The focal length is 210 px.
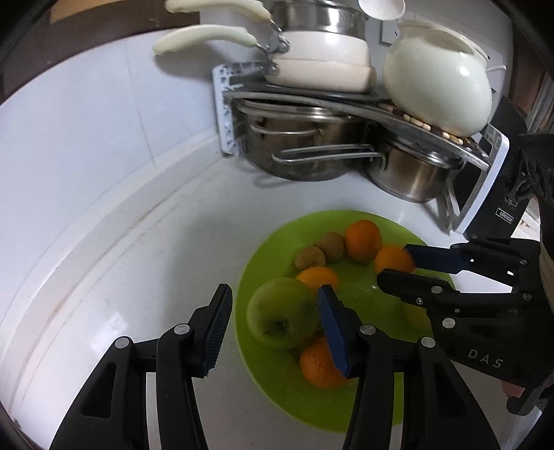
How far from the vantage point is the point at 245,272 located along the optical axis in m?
0.181

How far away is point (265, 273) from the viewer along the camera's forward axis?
0.186 meters

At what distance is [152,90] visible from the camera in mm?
195

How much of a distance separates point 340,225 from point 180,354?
0.201 metres

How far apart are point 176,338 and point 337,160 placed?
288 mm

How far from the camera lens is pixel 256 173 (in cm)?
32.4

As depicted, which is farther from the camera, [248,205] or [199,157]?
[199,157]

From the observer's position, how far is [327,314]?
3.81 inches

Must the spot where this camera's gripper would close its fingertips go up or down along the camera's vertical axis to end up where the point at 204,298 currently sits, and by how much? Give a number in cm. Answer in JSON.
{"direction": "down", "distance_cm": 2.4}

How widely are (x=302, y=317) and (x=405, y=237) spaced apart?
0.164 meters

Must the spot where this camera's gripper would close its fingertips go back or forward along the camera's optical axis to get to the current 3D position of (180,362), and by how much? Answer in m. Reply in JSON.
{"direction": "back", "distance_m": 0.074}

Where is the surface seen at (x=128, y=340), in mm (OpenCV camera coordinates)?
(-58, 42, 63)

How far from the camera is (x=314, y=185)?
0.991 ft

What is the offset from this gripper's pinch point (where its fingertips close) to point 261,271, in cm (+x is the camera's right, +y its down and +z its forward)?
(-1.2, -0.3, 5.6)

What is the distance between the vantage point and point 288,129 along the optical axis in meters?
0.240

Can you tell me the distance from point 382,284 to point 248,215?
0.175 meters

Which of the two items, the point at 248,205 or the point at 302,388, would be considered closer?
the point at 302,388

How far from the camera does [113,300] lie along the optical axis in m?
0.175

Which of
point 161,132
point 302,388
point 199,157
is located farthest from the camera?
point 199,157

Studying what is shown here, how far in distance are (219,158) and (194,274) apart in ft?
0.758

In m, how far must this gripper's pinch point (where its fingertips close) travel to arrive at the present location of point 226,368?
0.082

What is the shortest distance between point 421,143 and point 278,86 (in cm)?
20.7

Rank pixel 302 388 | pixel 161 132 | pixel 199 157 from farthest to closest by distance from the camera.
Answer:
pixel 199 157 > pixel 161 132 > pixel 302 388

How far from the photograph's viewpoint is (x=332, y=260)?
0.641 ft

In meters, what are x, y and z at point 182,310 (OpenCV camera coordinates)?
(-0.085, 0.070, 0.177)

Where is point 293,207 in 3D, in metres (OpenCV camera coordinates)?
(0.024, -0.036, 0.270)
